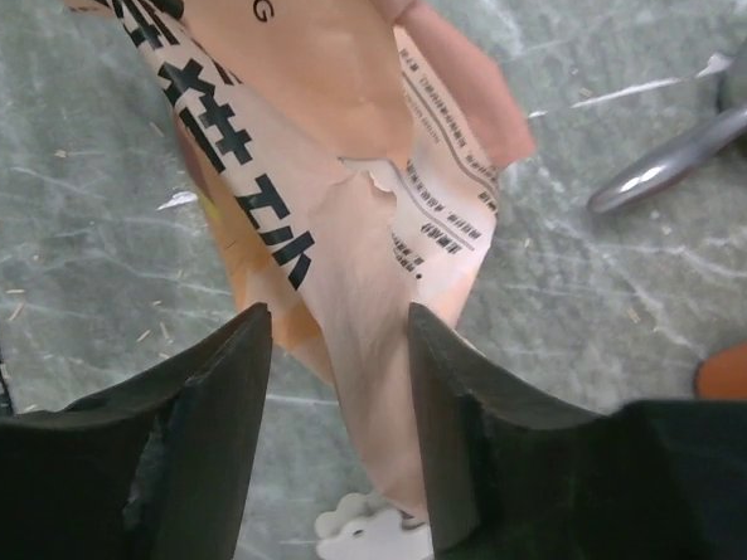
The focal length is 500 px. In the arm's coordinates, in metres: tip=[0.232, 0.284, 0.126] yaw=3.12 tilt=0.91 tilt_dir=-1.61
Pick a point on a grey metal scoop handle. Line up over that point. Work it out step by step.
Grey metal scoop handle: pixel (672, 160)
Going straight down, the gripper lands at: (338, 316)
Gap right in the image ≈ 0.150 m
Gap up in the image ≈ 0.064 m
Image right, in the arm's axes = (cos(yaw), sin(yaw)) = (cos(3.12), sin(3.12)) = (-1.000, 0.022)
Image up, in the arm's axes = (-sin(yaw), cos(yaw)) = (-0.022, -1.000)
Move = gap right × image right + gap up × image up = 0.150 × (-1.000, 0.022) + 0.064 × (-0.022, -1.000) = (-0.151, -0.061) m
New position = tip + move = (0.232, 0.284) + (-0.151, -0.061) = (0.081, 0.223) m
Distance to move = √((-0.151)² + (-0.061)²) = 0.163 m
Lined up before moving (within 0.02 m)? 0.163 ≥ 0.02, so no
